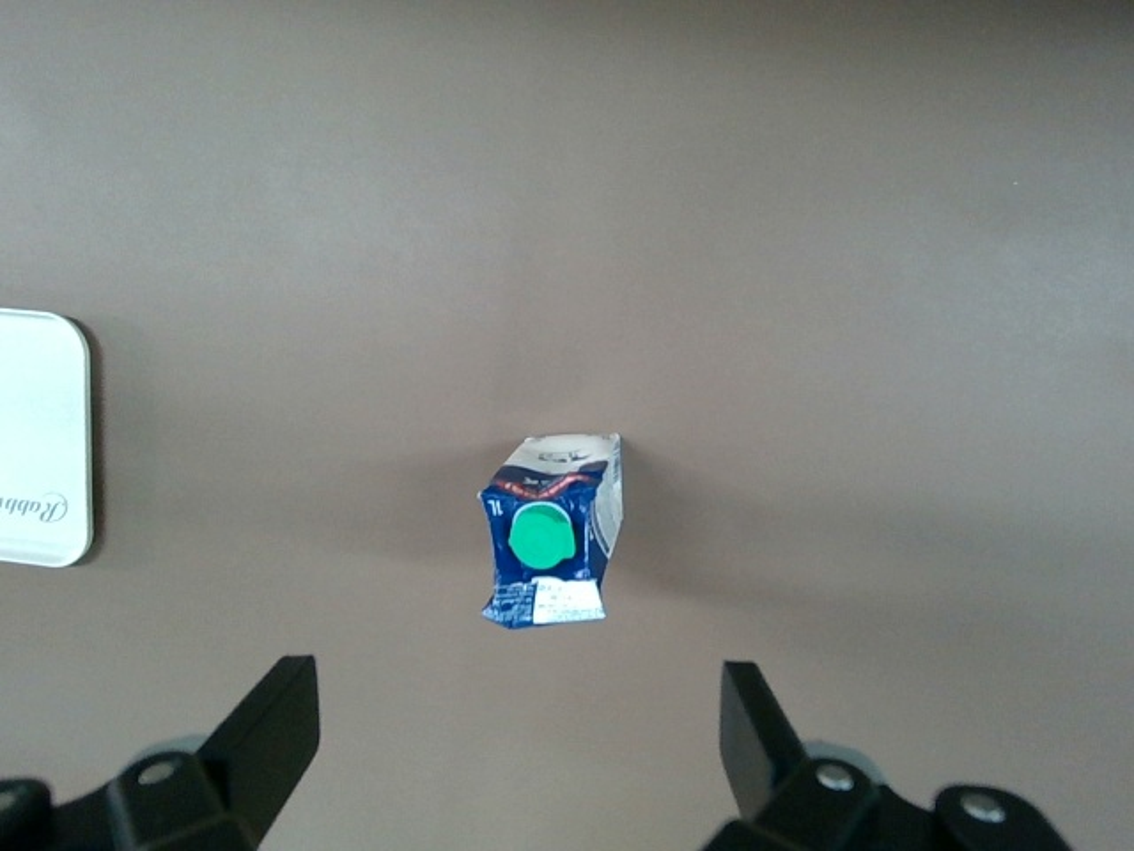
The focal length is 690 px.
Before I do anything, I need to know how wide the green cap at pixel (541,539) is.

3.3 cm

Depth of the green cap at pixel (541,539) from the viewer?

35.1 cm

